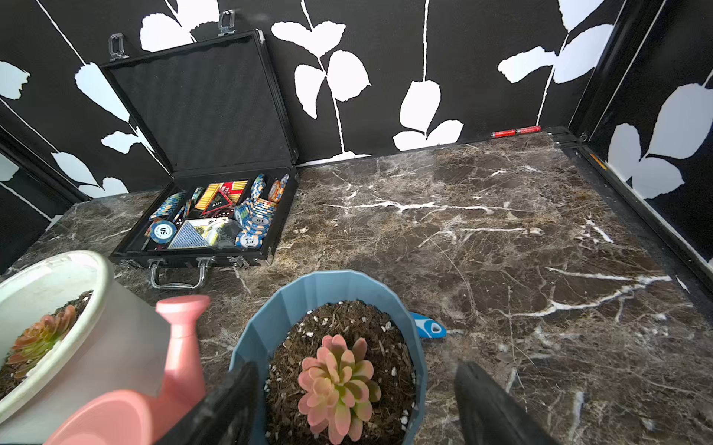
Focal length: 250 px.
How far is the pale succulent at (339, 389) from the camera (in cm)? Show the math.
Physical size ~ 5.5 cm
Endpoints: (304, 389), (380, 389)
Size in pixels = 380 - 304 = 76 px
Depth = focal length * physical size / size in pixels = 250 * 5.5 / 76 = 18.1 cm
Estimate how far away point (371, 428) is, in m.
0.170
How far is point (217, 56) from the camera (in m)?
0.388
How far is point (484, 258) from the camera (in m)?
0.329
